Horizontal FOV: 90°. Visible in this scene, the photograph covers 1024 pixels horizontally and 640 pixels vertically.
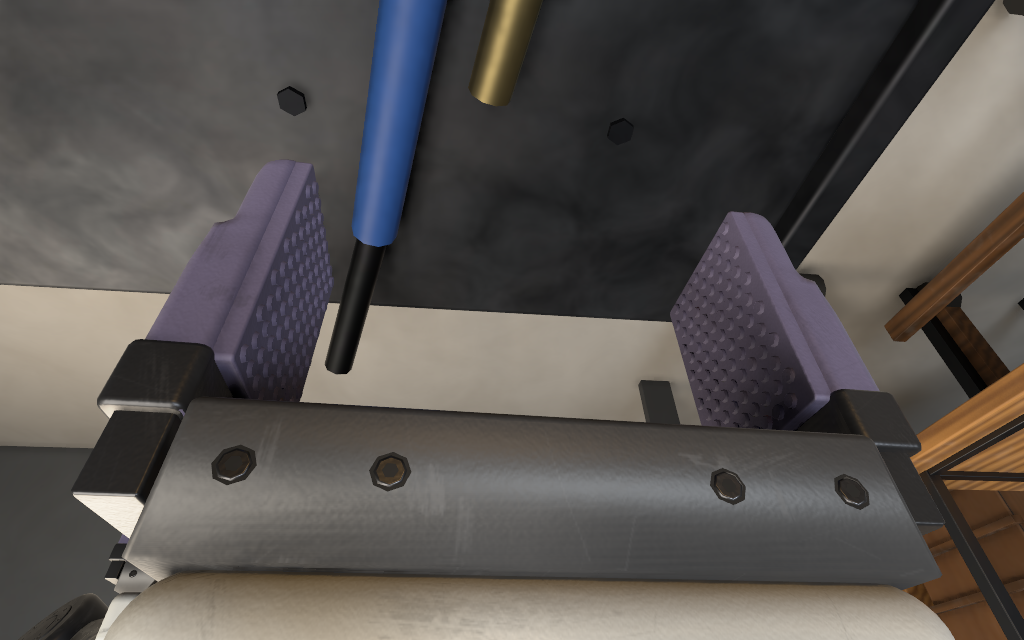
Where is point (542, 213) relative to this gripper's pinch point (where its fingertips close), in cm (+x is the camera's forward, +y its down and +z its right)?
(22.6, -5.6, 1.9)

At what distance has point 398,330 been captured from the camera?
1.793 m

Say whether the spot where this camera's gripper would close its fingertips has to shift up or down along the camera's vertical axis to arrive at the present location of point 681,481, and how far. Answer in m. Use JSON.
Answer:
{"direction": "down", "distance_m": 0.039}

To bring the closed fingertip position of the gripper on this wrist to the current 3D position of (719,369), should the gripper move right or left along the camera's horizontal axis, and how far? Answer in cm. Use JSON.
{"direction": "right", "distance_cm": 4.7}

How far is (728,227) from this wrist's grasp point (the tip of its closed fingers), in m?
0.050

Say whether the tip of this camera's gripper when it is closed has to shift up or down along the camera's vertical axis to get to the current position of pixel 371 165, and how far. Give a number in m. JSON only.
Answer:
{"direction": "up", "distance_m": 0.070}

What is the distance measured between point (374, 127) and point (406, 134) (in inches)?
0.67

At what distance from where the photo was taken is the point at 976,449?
1.060 m

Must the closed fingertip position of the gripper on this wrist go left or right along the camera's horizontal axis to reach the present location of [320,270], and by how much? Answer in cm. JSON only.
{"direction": "left", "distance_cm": 4.8}

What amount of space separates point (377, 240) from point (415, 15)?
140 mm

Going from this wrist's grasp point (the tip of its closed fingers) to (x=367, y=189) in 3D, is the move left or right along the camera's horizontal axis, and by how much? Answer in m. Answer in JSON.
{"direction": "left", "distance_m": 0.088}

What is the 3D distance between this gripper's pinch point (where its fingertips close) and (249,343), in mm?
68

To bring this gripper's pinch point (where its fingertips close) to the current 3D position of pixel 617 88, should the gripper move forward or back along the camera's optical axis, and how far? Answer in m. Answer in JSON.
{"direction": "forward", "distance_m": 0.160}

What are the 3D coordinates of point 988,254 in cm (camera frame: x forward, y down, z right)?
(124.3, -15.9, 115.4)

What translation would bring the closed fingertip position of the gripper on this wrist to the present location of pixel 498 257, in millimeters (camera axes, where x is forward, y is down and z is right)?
(257, -29, -12)

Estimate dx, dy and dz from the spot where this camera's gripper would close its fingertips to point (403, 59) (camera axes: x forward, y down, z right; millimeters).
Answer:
(117, -107, -54)

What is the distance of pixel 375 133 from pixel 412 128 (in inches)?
0.79

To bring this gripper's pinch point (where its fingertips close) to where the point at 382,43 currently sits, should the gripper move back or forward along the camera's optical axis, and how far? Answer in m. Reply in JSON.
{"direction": "forward", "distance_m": 0.115}

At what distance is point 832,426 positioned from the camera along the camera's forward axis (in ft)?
0.288

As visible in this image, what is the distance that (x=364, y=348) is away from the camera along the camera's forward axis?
6.129 ft
